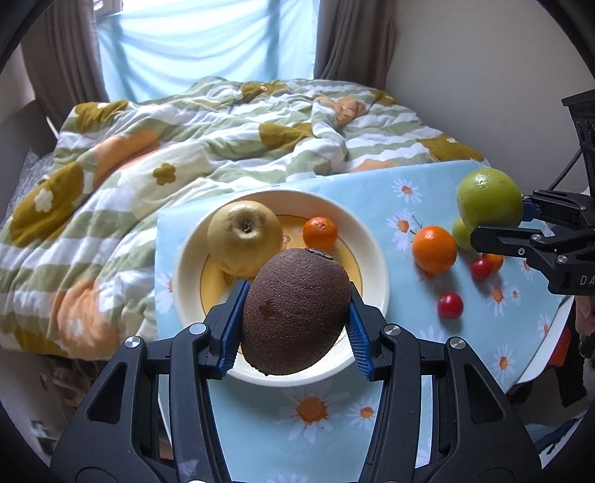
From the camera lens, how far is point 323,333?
8.8 centimetres

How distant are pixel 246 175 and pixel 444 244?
18.59 inches

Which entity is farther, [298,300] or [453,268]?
[453,268]

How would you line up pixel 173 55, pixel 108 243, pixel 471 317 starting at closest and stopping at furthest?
pixel 471 317, pixel 108 243, pixel 173 55

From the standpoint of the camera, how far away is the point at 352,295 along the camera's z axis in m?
0.102

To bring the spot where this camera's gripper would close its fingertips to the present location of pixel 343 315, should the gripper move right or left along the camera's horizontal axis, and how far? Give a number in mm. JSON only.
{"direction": "right", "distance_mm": 21}

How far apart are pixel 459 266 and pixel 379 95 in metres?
1.061

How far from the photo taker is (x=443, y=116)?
2.870 ft

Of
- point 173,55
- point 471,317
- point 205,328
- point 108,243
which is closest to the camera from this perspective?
point 205,328

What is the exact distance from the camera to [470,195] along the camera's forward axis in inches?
4.64

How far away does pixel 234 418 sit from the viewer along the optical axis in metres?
0.142

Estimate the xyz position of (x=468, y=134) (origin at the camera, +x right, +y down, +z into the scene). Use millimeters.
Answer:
(793, -427, 769)

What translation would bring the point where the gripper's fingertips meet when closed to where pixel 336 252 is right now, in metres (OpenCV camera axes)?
(0.044, -0.008, 0.113)

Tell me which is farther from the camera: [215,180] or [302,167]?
[215,180]

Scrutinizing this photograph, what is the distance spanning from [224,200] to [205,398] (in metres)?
0.269

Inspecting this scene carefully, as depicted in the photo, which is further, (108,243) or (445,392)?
(108,243)

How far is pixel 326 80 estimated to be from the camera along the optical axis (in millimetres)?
1088

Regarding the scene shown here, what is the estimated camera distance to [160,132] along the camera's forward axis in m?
0.619

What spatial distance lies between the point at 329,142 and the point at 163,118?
21.40 inches

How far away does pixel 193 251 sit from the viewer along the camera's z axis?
0.694ft

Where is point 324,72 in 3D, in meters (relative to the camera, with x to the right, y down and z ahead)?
(0.176, -0.957, 1.177)

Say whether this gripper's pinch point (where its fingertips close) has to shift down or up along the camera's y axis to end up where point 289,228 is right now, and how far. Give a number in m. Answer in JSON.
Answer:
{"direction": "up", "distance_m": 0.034}

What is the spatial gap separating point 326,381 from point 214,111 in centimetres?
85.0

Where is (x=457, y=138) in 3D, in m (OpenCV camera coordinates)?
(0.777, -0.429, 0.836)

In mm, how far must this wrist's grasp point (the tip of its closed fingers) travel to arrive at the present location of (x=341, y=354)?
84

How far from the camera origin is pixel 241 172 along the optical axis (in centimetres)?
56.4

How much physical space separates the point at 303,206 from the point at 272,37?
1341mm
